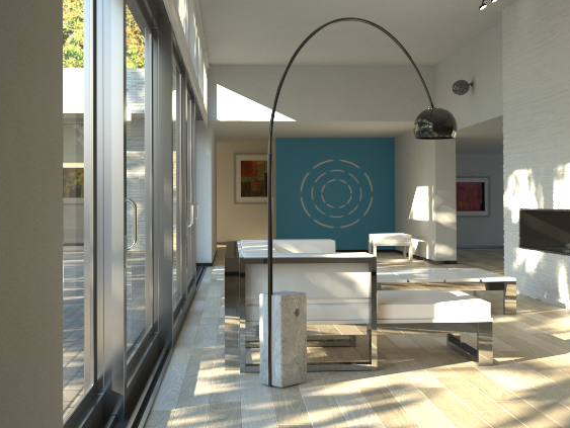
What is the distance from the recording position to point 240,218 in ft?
68.4

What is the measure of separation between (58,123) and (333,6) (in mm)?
7851

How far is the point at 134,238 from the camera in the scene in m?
4.06

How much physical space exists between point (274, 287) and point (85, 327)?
5.09ft

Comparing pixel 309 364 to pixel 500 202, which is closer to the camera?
pixel 309 364

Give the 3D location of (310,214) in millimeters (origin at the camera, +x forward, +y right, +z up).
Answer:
(17087, 483, 2)

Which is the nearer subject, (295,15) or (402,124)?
(295,15)

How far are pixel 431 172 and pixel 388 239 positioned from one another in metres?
1.26

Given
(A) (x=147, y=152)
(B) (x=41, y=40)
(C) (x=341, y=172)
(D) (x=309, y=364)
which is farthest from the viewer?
(C) (x=341, y=172)

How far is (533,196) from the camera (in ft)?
28.9

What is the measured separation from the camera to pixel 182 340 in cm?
625

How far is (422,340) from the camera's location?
619 centimetres

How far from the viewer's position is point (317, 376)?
492cm

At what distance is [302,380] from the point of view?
15.5 feet

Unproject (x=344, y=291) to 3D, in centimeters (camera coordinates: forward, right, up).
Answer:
(515, 34, -45)

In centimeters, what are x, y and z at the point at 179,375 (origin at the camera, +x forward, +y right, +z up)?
(497, -58, -89)

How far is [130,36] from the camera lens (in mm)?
4639

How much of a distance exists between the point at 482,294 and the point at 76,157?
6.41 m

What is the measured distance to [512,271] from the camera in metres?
9.47

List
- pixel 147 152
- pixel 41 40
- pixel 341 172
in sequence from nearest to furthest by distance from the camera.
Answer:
pixel 41 40, pixel 147 152, pixel 341 172

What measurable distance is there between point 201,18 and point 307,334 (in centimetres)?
589

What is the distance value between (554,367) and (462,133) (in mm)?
8132

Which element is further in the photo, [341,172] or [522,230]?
[341,172]
